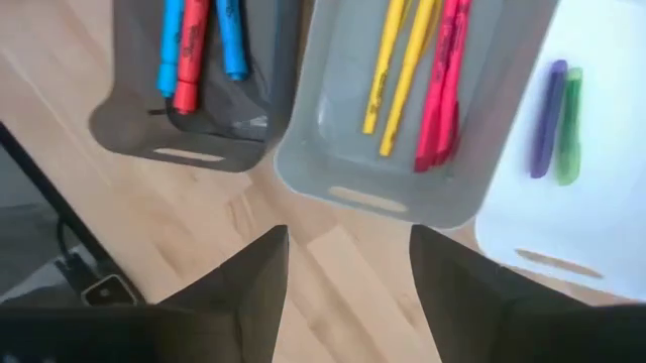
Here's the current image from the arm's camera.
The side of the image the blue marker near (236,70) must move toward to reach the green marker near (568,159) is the right.
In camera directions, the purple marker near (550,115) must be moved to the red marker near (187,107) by 29.4 cm to the left, 1.5 cm up and 4.0 cm forward.
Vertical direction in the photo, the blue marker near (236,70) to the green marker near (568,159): down.
